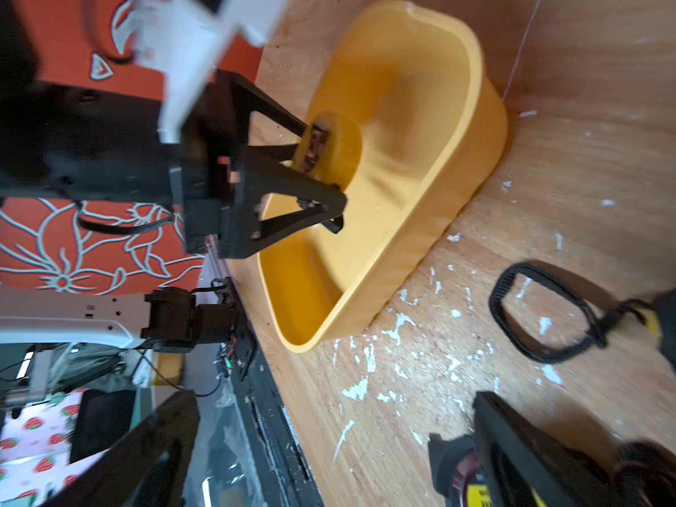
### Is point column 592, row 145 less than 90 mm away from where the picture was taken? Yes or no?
no

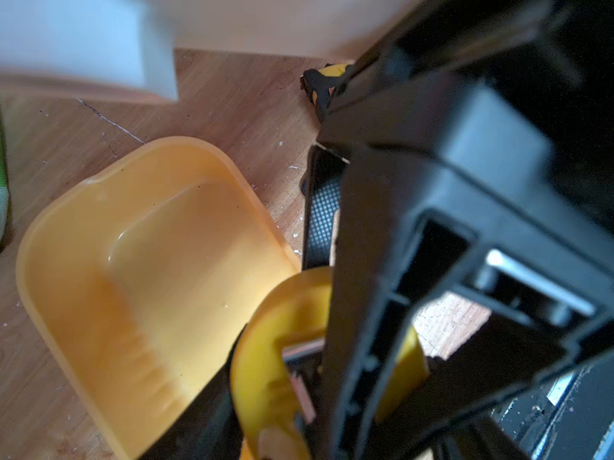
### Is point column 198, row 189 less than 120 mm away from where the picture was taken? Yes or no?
no

